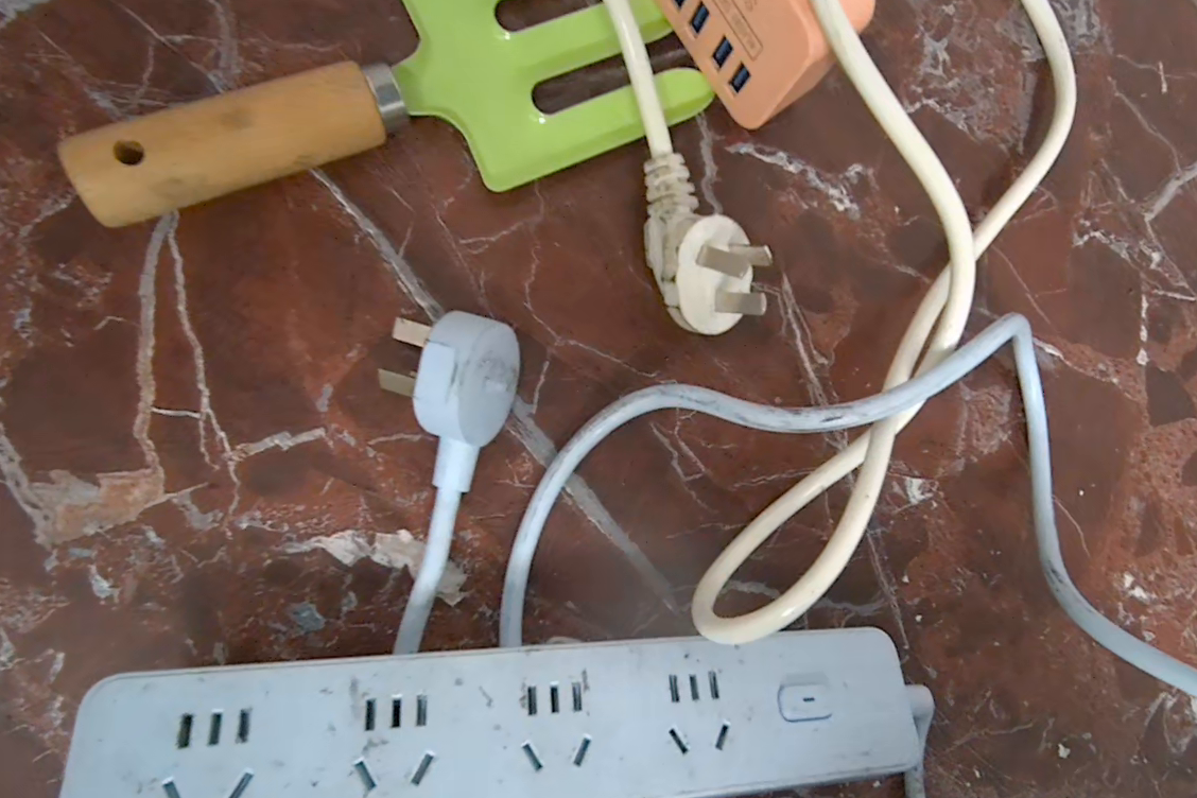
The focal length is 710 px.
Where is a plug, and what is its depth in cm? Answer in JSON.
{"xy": [469, 365], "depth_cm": 20.3}
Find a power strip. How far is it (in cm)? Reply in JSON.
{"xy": [321, 753], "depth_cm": 18.1}
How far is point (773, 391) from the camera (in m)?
0.26
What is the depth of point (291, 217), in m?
0.22
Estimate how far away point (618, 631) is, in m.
0.25
